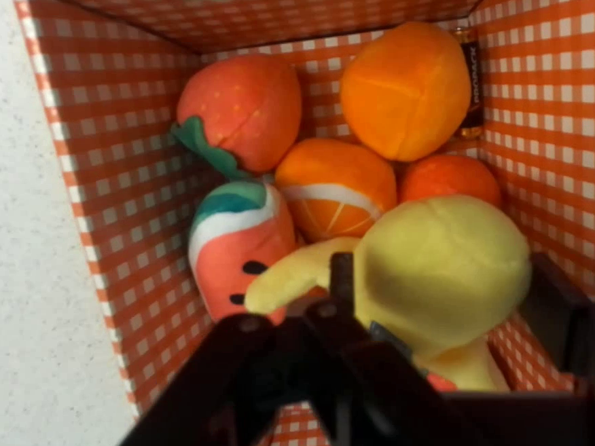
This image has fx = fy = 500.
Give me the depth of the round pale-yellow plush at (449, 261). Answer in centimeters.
The round pale-yellow plush at (449, 261) sits about 14.6 cm away.
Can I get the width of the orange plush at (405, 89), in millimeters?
About 58 mm across.
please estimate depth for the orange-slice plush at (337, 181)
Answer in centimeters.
20.7 cm from the camera.
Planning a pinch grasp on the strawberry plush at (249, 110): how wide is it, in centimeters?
Approximately 4.6 cm.
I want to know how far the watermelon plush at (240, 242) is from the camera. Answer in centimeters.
About 18.7 cm from the camera.
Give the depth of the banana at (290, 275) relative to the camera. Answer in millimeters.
It's roughly 192 mm from the lens.
